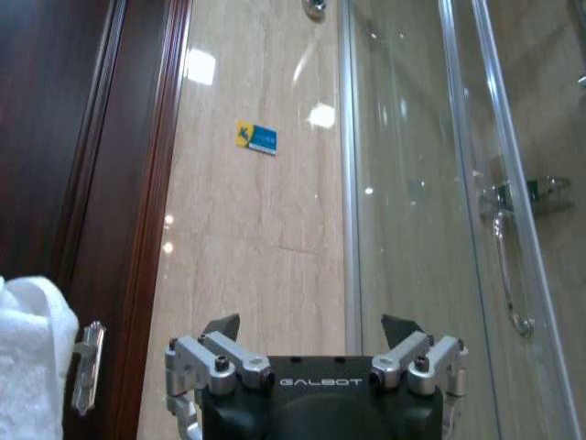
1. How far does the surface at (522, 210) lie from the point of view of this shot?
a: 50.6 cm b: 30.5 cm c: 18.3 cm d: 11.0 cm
a
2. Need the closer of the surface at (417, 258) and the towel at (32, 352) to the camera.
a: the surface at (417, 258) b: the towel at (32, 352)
b
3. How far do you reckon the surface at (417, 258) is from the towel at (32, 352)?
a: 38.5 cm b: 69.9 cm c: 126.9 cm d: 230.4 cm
b
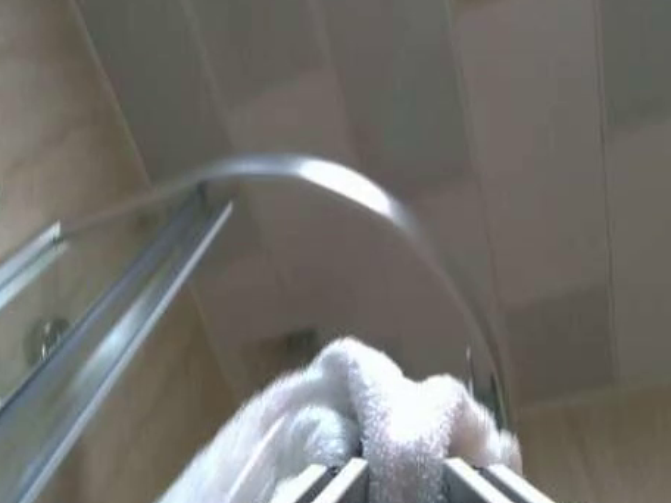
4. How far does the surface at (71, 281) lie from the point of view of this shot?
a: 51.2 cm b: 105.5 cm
b
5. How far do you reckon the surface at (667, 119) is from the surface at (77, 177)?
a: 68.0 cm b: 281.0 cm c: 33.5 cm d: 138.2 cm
d
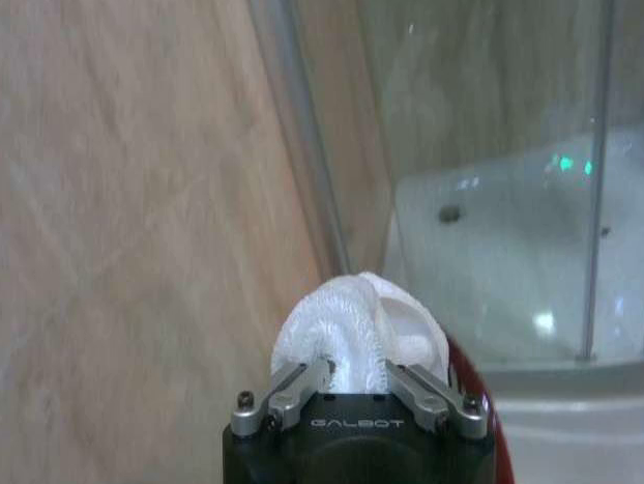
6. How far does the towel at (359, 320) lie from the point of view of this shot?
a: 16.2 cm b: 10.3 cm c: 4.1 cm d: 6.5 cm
a
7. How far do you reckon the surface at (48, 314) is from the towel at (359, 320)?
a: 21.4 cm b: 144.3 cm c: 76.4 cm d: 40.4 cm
a
